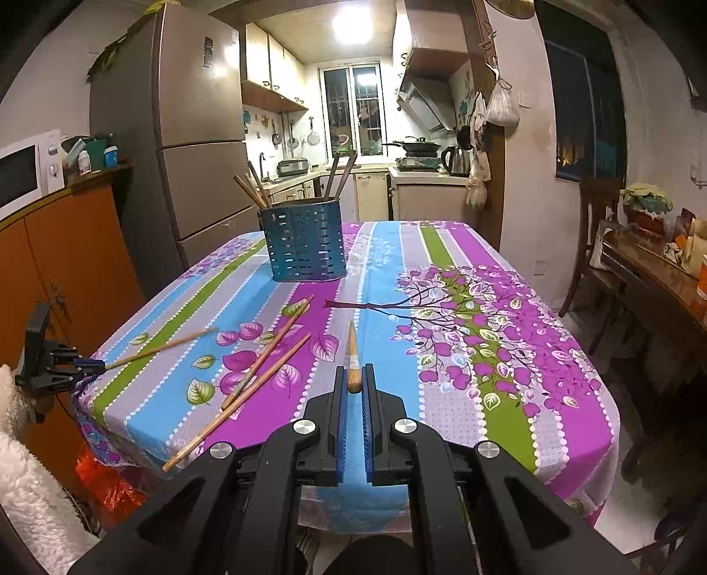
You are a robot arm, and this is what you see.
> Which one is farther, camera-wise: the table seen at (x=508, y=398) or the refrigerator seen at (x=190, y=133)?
the refrigerator
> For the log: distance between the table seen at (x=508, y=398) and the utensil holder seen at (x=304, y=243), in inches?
I'd say 15.2 in.
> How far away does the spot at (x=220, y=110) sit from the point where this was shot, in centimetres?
87.5 cm from the camera.
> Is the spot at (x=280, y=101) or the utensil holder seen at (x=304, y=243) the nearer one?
The utensil holder seen at (x=304, y=243), by the look of it.
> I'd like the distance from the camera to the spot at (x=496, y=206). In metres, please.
1.278 m.
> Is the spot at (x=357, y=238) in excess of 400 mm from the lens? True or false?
true
